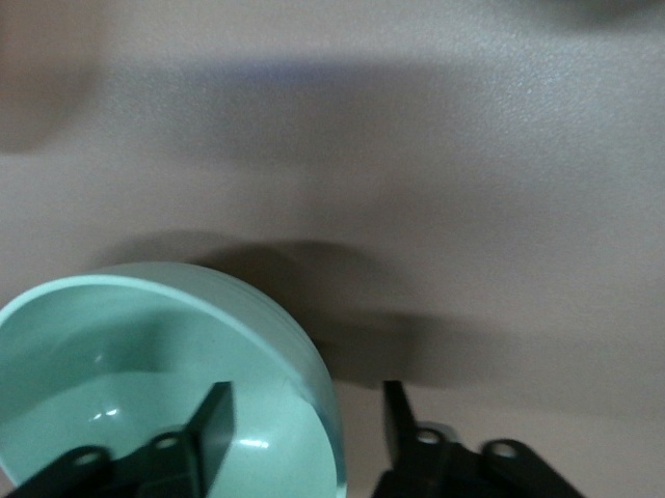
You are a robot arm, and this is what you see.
Along the camera's viewing axis, the green bowl at pixel (135, 363) is nineteen centimetres out.
The real-world distance between the surface at (22, 42) and the green bowl at pixel (135, 363) is approximately fourteen centimetres.
The camera depth at the surface at (402, 284) is seventeen centimetres.
The vector from the surface at (388, 248) to the surface at (219, 389) has a length of eight centimetres.
From the viewpoint of this photo, the surface at (22, 42) is sixteen centimetres away.
The surface at (329, 321) has a depth from the camera of eighteen centimetres.
Along the camera's viewing axis, the surface at (251, 60) is fifteen centimetres out.
Along the camera's viewing axis, the surface at (219, 389) is fifteen centimetres out.
